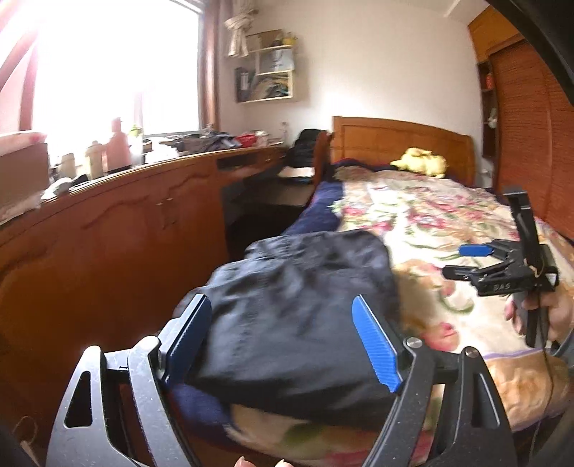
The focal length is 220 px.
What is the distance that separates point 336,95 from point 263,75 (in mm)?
656

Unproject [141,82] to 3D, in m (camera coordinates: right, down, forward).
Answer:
(-0.803, -0.918, 0.833)

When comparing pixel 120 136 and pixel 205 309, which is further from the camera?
pixel 120 136

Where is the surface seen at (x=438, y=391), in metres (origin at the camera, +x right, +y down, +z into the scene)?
(0.188, 0.179, 0.165)

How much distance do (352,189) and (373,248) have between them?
86.9 cm

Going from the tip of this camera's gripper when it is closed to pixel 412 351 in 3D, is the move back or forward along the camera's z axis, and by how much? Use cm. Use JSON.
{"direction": "back", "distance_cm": 6.6}

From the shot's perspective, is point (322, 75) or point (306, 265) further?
point (322, 75)

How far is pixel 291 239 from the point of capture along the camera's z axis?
0.36m

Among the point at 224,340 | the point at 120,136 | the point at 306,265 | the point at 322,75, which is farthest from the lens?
the point at 322,75

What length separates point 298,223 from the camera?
2.237 feet

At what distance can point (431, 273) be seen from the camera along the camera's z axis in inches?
16.02

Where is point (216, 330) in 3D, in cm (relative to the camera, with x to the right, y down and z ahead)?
(-6.0, 8.2, 18.7)

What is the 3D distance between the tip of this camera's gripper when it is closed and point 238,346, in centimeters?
7.9

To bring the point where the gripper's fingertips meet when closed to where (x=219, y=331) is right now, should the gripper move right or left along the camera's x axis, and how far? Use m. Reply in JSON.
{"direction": "left", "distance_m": 0.056}

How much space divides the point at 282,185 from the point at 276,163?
11.90 inches

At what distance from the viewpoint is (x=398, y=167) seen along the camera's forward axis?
144.4cm

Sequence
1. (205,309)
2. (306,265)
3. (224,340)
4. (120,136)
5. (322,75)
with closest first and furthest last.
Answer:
(205,309), (224,340), (306,265), (120,136), (322,75)

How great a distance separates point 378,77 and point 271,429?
2219 millimetres

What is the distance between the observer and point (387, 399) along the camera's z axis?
0.13 metres

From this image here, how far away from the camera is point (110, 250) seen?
0.50 metres

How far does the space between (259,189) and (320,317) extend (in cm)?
129.3

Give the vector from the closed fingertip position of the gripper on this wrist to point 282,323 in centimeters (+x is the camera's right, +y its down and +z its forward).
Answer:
(0.1, 4.2, 6.5)

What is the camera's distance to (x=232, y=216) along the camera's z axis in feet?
4.29

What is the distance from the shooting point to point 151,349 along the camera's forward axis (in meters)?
0.07

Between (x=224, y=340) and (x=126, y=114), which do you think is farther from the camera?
(x=126, y=114)

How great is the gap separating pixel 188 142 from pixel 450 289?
1.34 m

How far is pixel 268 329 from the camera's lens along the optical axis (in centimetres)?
18.8
